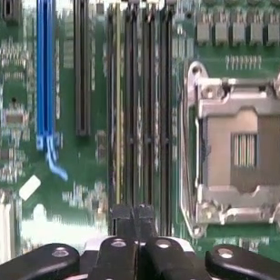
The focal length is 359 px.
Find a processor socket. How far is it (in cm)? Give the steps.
Position in the image: (245, 154)
Edge pixels: (240, 78), (244, 222)
Span in the image = sqrt((244 - 240)^2 + (222 - 78)^2) = 144 px
True span ≈ 8.4 cm
Distance = focal length * true span / span in the image = 359 * 8.4 / 144 = 20.9 cm
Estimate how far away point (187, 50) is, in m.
0.21
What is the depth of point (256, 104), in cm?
20.7
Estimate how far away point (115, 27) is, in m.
0.20
